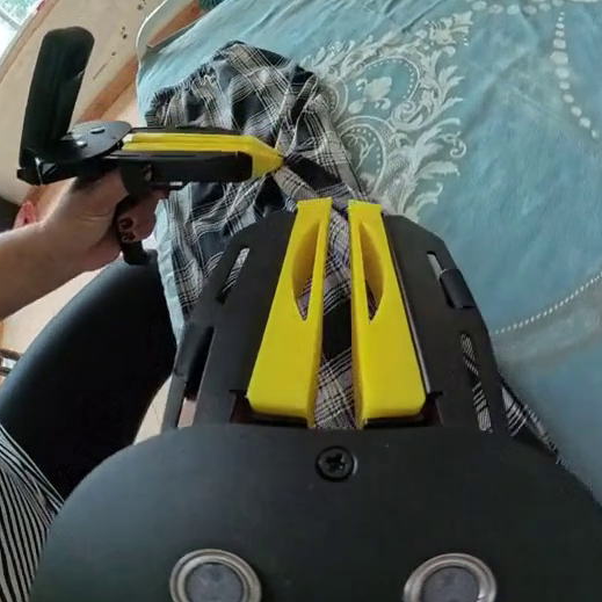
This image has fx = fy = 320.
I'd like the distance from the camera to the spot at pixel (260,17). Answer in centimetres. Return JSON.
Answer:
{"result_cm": 54.9}
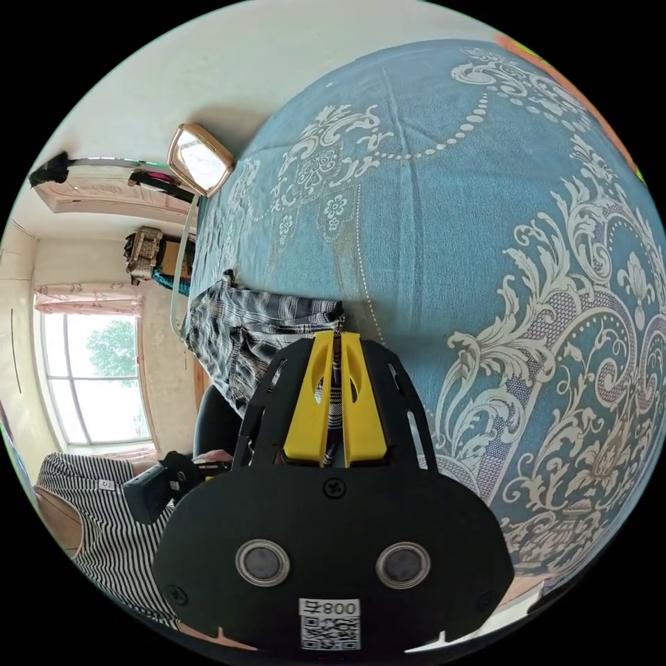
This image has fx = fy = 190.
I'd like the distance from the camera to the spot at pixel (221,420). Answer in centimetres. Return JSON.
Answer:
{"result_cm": 60.2}
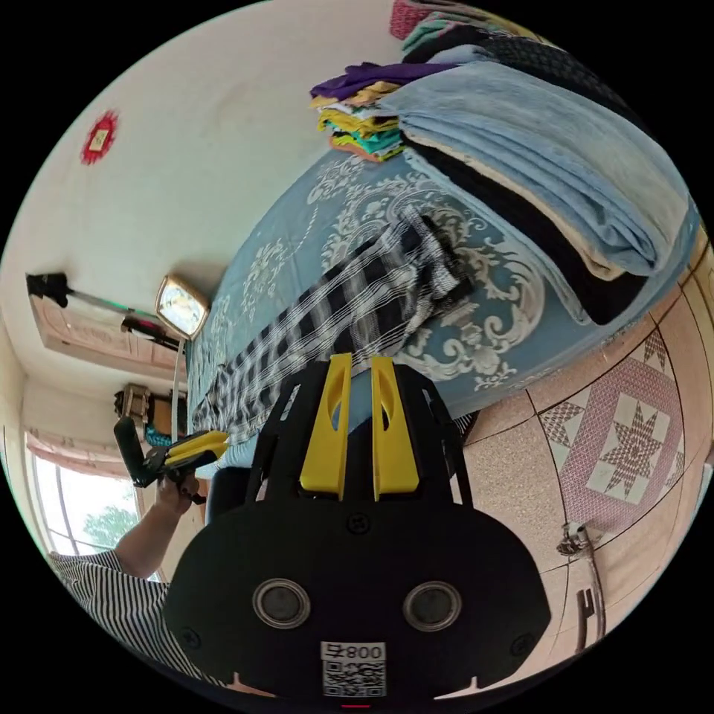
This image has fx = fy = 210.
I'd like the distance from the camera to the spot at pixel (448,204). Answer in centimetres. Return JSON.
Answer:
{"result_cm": 30.8}
